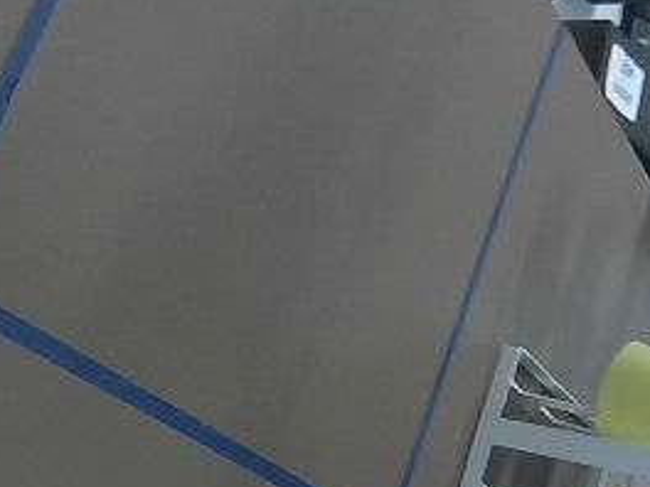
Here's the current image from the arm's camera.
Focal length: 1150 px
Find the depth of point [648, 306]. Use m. Looks like 1.065 metres.
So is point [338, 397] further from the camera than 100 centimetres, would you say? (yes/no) No
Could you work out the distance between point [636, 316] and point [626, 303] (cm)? Best guess: 3.3 centimetres.
